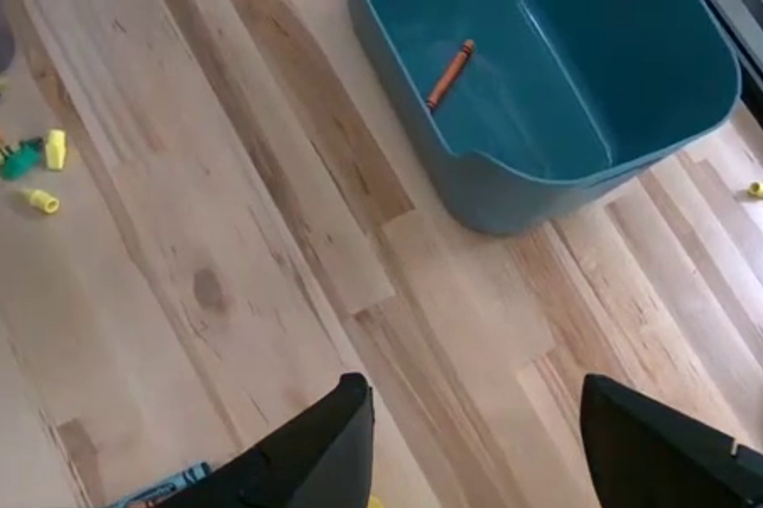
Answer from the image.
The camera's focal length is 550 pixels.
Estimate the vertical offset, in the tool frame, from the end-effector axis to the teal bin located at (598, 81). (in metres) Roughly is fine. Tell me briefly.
Shift 0.07 m up.
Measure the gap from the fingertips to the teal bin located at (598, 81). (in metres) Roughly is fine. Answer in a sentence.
Distance from the claw tips to the teal bin located at (598, 81) is estimated at 0.40 m.
